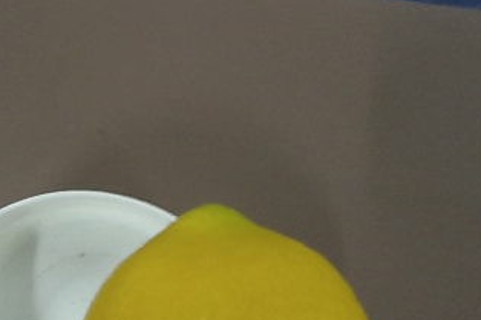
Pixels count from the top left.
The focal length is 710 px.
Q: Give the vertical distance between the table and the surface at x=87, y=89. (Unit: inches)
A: About 0.0 in
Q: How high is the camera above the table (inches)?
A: About 11.0 in
